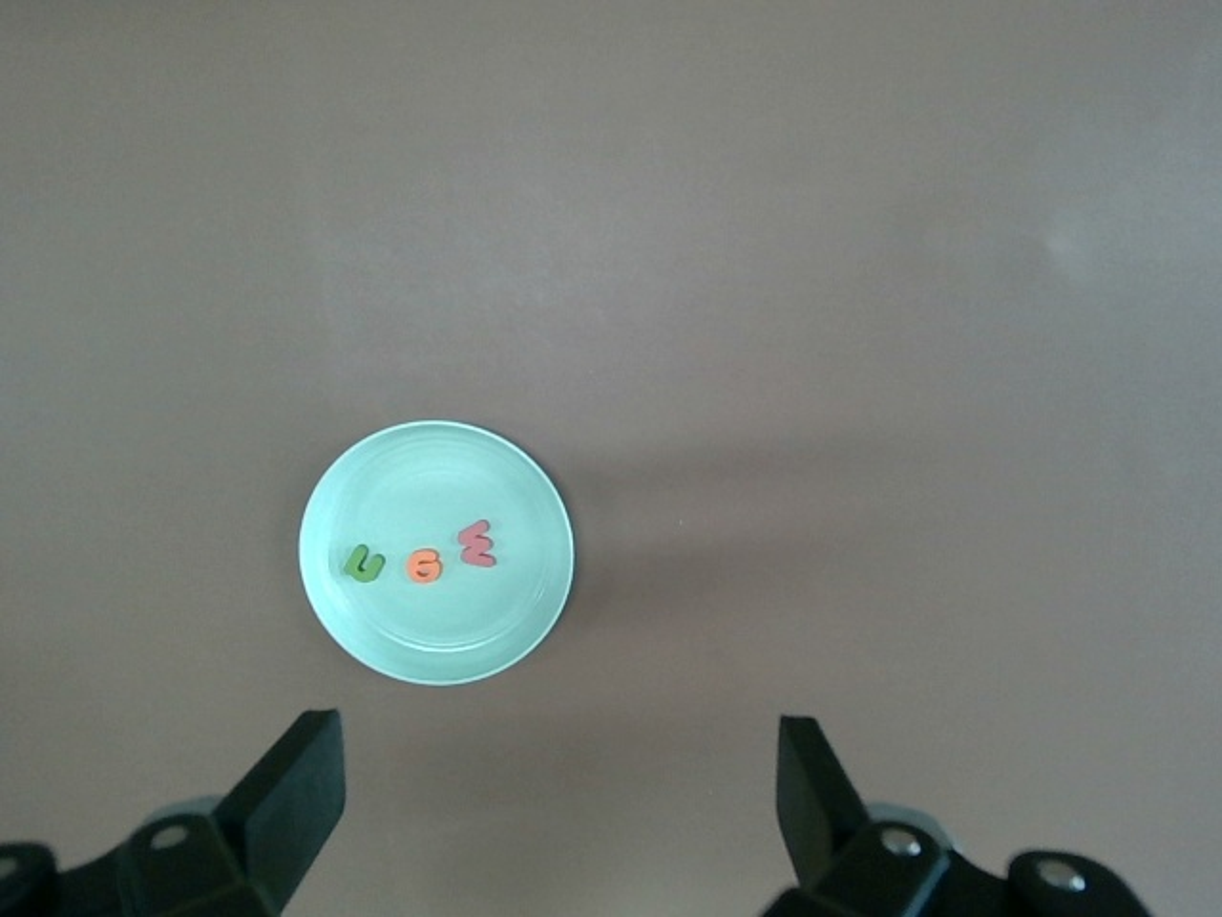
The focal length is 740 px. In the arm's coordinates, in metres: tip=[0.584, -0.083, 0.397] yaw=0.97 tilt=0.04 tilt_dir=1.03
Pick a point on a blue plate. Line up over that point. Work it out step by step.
Blue plate: at (434, 553)
Going straight down, the gripper lands at: (573, 480)
Offset right in the picture ≈ -0.106 m
Offset up in the picture ≈ -0.054 m
Picture right, in the arm's axes = (cos(yaw), sin(yaw)) = (cos(0.97), sin(0.97)) = (0.565, 0.825)
Picture up, in the arm's axes = (-sin(yaw), cos(yaw)) = (-0.825, 0.565)
Move = offset right * picture right + offset up * picture up = -0.106 * (0.565, 0.825) + (-0.054) * (-0.825, 0.565) = (-0.015, -0.118) m
Goal = tip + move = (0.584, -0.083) + (-0.015, -0.118) = (0.569, -0.201) m
Length of the move = sqrt((-0.015)^2 + (-0.118)^2) = 0.119 m
Lined up before moving (within 0.02 m)? 0.119 >= 0.02, so no
